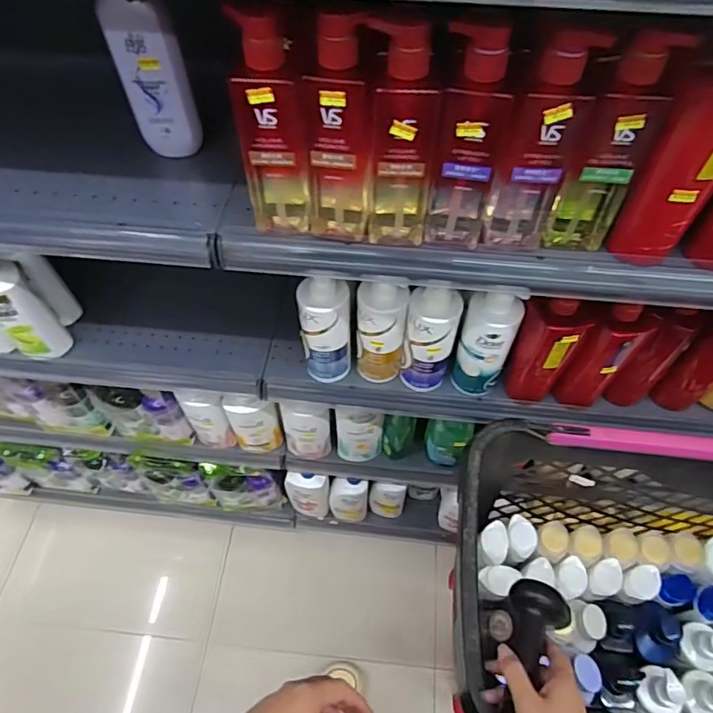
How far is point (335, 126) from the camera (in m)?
0.48
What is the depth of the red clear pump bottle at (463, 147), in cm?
49.6
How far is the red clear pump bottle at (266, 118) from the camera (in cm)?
50.5
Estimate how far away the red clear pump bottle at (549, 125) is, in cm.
49.2
